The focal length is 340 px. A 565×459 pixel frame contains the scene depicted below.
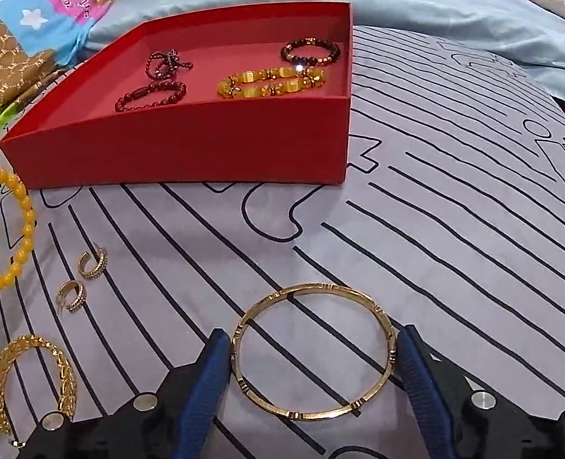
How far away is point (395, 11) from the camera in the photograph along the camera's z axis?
1.293 feet

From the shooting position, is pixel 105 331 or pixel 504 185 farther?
pixel 504 185

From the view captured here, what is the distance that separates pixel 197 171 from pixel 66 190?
109mm

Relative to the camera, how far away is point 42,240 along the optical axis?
17.4cm

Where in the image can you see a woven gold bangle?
(32, 382)

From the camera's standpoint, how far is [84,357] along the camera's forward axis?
0.125 metres

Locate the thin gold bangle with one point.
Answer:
(313,355)

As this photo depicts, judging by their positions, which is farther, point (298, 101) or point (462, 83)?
point (462, 83)

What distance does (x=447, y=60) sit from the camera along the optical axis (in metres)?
0.289

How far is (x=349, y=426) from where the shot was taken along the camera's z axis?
3.89 inches

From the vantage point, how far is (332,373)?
0.369 feet

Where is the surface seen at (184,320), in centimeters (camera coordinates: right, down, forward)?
(-4.2, 3.7, 13.3)

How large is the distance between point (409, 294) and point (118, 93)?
0.318 meters

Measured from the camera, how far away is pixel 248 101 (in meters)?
0.139

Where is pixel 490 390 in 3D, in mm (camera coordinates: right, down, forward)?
(77, 59, 97)

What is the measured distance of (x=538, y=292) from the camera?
0.390ft

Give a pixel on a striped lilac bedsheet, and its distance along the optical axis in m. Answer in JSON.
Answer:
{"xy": [476, 224], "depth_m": 0.148}

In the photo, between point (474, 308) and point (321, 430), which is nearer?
point (321, 430)

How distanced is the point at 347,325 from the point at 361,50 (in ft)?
0.949

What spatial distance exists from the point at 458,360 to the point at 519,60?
0.517 metres
